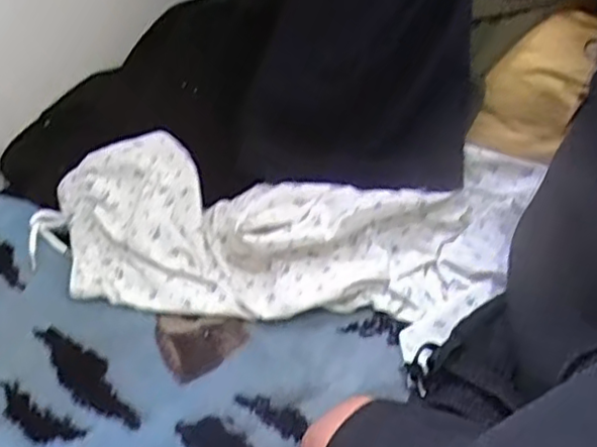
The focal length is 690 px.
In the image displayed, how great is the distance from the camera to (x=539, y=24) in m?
0.64

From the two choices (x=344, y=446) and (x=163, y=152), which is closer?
(x=344, y=446)

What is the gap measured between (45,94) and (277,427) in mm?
500

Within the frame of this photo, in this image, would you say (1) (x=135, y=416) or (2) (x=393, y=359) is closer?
(1) (x=135, y=416)

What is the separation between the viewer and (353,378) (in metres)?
0.66

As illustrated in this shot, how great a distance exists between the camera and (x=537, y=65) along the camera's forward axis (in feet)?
2.19

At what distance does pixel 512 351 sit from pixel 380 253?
0.18 meters

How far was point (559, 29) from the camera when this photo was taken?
64.1cm

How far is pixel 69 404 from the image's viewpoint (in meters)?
0.61

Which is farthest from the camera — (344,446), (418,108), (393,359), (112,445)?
(418,108)

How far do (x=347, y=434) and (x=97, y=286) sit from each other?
31.0 cm

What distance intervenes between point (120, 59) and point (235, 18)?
0.540ft

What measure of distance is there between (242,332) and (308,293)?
7.6cm

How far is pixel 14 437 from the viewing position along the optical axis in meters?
0.59

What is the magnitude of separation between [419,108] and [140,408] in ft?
1.38

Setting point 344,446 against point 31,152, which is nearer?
point 344,446

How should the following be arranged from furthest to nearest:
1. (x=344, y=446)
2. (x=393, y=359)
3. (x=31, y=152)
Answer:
(x=31, y=152), (x=393, y=359), (x=344, y=446)

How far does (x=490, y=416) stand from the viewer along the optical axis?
55.6 centimetres

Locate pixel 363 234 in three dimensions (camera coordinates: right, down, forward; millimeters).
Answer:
(67, 12, 715)

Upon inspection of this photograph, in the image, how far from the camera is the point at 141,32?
0.91m

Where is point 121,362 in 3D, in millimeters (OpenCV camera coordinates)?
(-165, 130, 641)

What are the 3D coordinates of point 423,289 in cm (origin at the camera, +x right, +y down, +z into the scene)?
(12.7, 6.7, 69.9)

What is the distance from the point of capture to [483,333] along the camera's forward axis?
23.97 inches
